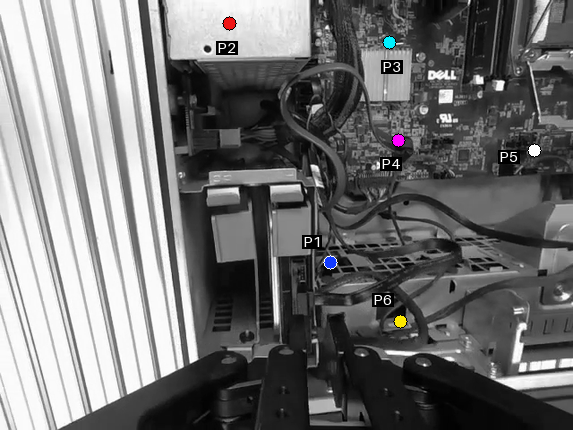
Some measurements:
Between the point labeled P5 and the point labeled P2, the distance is 32.4 cm.
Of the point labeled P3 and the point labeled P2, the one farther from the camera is the point labeled P3.
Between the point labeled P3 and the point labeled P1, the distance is 19.2 cm.
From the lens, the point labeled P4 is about 22.4 cm away.
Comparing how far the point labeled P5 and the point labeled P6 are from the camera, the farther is the point labeled P5.
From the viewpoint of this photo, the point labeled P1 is 30.3 cm away.
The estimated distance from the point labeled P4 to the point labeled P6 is 13.9 cm.
